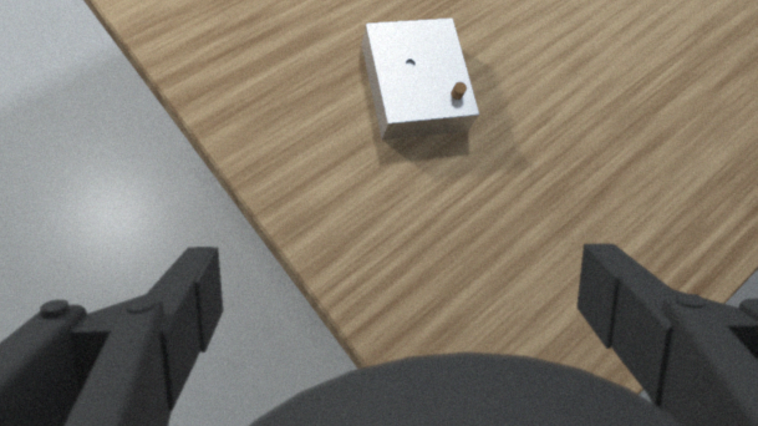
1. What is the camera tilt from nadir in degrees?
About 22°.
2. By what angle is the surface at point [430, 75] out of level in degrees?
About 0°.
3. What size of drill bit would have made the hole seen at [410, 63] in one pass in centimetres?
About 0.8 cm.
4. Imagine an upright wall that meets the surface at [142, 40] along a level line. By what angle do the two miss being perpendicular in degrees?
About 0°.
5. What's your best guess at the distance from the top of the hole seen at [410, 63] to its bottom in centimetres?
About 0.3 cm.
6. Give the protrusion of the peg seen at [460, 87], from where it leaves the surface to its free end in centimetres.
About 0.9 cm.
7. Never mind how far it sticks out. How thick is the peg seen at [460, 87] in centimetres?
About 0.9 cm.
